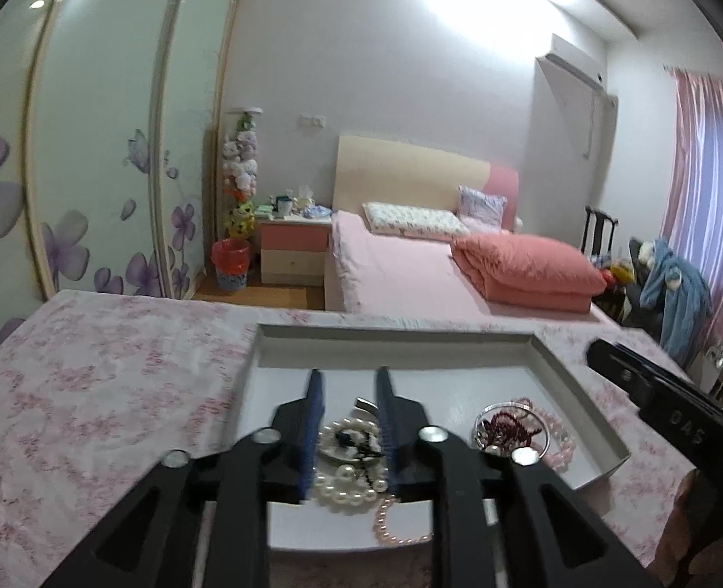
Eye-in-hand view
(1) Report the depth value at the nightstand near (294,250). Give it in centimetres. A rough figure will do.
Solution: 192
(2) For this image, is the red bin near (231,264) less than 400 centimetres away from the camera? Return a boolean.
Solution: True
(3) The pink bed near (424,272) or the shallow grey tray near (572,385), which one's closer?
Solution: shallow grey tray
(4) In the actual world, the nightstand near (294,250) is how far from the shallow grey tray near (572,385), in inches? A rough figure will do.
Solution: 72
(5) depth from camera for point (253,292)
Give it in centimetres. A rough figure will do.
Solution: 190
